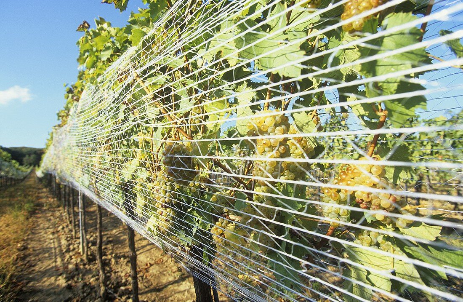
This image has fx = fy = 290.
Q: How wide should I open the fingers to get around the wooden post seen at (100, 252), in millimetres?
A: 41 millimetres
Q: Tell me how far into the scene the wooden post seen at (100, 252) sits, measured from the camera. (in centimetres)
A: 219.3 centimetres
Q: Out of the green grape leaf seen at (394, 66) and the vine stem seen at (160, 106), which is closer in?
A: The green grape leaf
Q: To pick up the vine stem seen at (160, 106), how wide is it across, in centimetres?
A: 1.2 centimetres
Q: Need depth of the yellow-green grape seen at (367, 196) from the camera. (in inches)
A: 17.5 inches
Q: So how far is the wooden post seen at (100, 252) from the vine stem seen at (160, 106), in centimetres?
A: 184.5 centimetres
